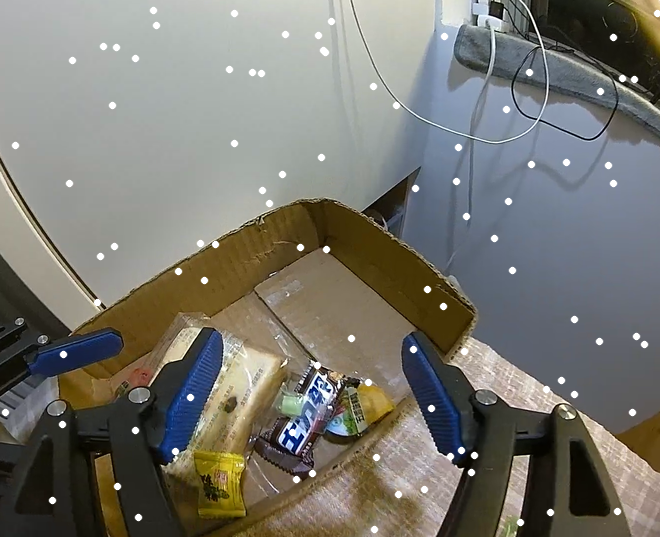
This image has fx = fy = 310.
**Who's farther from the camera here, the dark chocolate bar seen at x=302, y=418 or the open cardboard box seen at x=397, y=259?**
The open cardboard box

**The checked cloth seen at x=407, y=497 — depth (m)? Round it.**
Roughly 0.15 m

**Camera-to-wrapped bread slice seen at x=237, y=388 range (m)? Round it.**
Roughly 0.17 m

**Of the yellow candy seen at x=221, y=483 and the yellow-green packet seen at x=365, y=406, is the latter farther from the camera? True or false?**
True

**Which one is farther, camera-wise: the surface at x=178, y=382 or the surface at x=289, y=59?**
The surface at x=289, y=59

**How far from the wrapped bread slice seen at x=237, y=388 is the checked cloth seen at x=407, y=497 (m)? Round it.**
Roughly 0.13 m

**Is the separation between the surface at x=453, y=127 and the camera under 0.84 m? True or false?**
True

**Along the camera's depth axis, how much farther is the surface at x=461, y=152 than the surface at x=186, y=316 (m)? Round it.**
Roughly 0.35 m

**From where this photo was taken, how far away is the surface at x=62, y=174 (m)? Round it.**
Roughly 0.15 m

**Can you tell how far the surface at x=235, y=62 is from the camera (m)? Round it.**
Roughly 0.22 m

